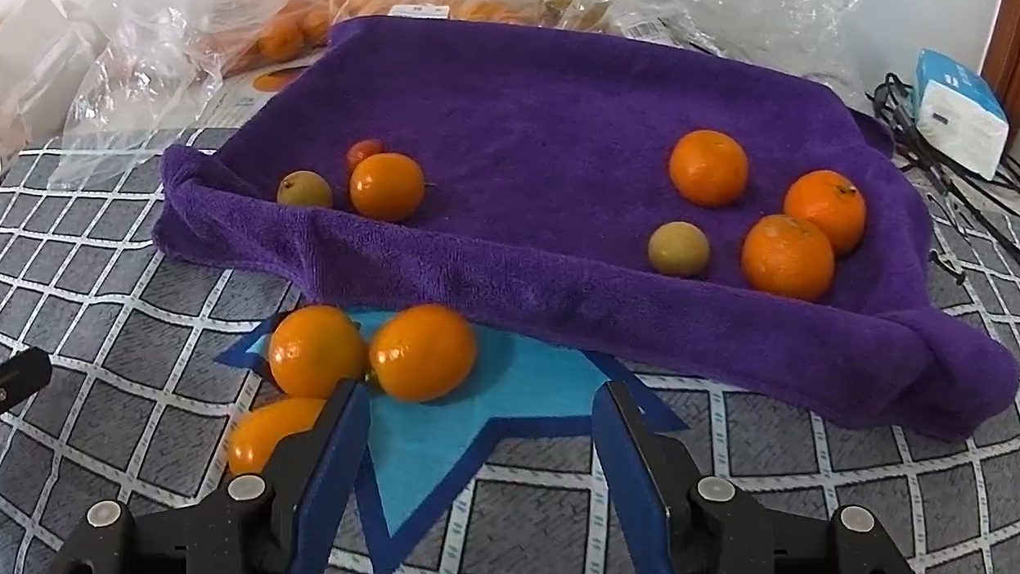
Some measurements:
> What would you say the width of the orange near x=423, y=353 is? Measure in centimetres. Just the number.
3.6
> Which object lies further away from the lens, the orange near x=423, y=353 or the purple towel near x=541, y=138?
purple towel
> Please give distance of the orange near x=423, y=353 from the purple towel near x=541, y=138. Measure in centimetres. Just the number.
15.7
